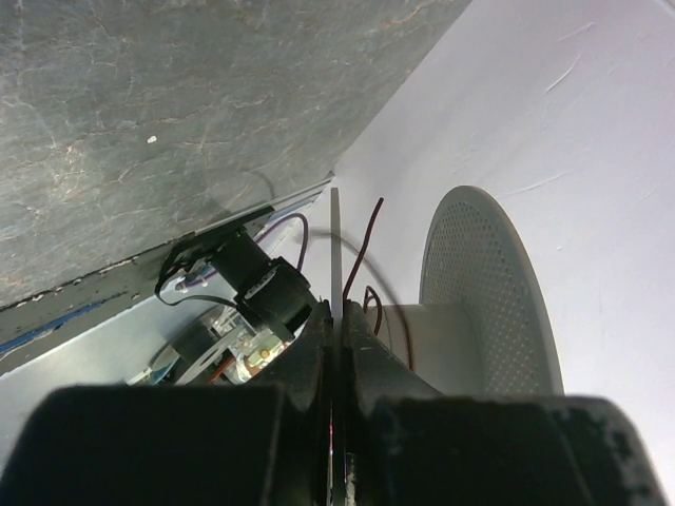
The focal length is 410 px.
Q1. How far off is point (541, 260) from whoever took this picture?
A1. about 694 millimetres

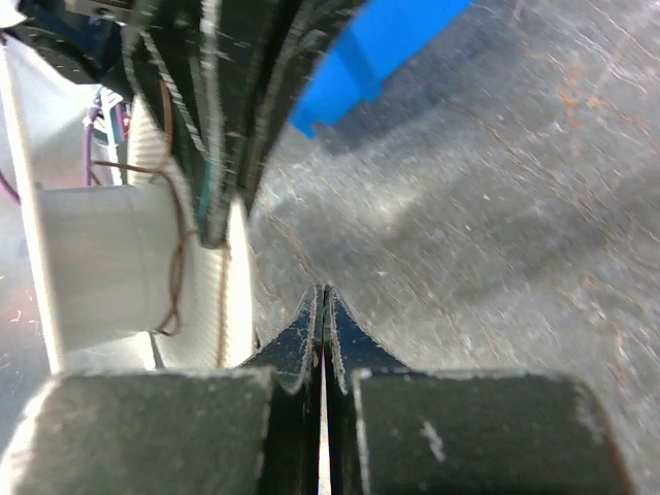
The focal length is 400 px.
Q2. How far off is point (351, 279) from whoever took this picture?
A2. about 329 millimetres

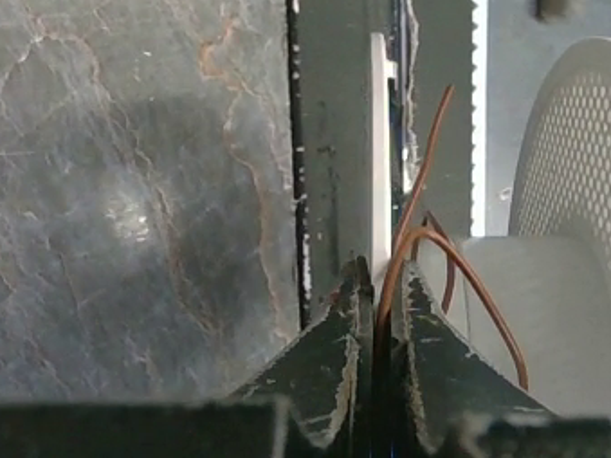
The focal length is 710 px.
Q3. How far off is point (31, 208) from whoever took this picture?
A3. about 255 millimetres

